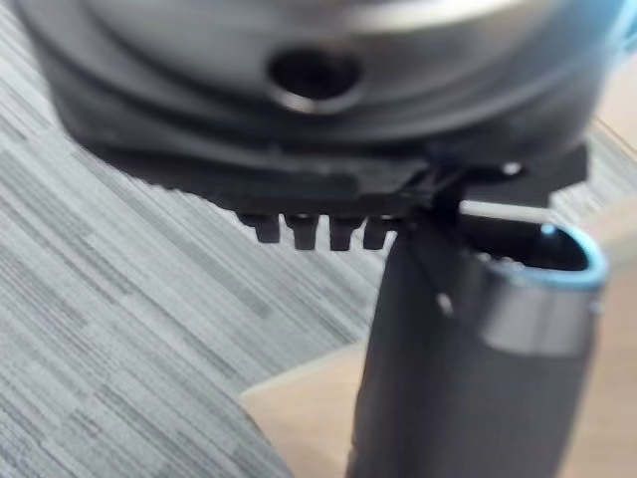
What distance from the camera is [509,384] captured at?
1.73 inches

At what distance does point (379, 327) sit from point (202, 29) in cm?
6.2

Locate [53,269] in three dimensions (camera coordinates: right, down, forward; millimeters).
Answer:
(-469, 19, 494)

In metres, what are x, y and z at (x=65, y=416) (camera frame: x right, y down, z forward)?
(-0.391, 0.233, 0.428)

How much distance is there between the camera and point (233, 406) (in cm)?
51.7

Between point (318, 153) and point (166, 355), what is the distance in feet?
1.870

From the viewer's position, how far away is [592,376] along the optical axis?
11.5cm

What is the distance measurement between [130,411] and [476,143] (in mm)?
592

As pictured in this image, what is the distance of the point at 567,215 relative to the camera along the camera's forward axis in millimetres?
1237

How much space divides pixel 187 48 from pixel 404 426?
0.230 feet

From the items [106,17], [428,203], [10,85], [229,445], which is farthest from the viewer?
[10,85]

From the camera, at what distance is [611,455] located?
111 millimetres

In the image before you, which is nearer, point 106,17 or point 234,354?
point 106,17

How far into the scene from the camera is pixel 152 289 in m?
0.542

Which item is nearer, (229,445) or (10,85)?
(229,445)

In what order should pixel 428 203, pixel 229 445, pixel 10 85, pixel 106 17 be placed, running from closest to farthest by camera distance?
pixel 106 17, pixel 428 203, pixel 229 445, pixel 10 85

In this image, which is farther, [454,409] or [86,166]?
[86,166]

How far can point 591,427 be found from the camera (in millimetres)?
111

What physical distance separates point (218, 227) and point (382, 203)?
0.636 metres

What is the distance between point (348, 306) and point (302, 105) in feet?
2.159

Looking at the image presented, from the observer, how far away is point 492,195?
5.4cm

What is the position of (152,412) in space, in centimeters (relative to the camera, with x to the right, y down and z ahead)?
(-28.4, 24.7, 47.0)

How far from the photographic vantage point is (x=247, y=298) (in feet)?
1.983
